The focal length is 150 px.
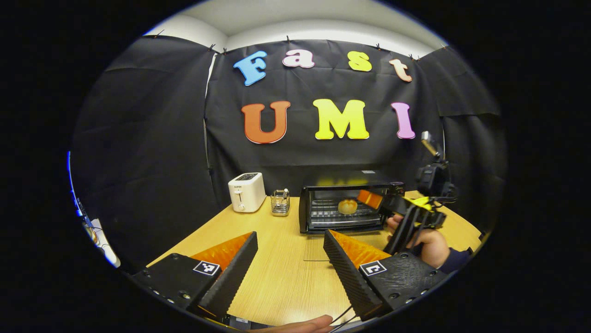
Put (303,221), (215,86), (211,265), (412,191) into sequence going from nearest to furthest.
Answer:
(211,265) < (303,221) < (412,191) < (215,86)

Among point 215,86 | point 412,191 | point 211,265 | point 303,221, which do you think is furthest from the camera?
point 215,86

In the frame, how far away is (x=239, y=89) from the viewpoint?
0.82 meters

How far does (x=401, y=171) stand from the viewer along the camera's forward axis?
79.1 cm

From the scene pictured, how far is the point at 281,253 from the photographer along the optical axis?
35.2cm

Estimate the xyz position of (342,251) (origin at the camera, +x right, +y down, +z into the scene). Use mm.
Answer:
(40, 75, 98)

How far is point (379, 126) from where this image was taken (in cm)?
77.6

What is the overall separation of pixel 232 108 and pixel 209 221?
783 millimetres

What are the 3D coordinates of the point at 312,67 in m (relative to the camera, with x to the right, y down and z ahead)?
(0.129, -0.786, 0.764)

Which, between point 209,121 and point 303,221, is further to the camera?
point 209,121

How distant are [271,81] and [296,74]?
0.17 meters

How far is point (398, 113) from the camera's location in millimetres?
721

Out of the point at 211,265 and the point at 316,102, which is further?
the point at 316,102

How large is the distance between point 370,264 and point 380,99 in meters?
1.06

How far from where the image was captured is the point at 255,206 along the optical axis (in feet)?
1.99

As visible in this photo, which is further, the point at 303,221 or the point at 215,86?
the point at 215,86

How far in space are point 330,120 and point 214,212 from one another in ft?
3.51

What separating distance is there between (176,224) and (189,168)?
1.340ft

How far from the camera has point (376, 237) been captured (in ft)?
1.21

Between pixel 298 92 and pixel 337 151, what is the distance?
48.4cm

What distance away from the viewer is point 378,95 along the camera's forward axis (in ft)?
2.47

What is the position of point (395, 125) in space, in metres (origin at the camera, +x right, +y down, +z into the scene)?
(0.664, -0.328, 0.744)

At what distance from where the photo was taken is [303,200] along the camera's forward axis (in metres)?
0.41
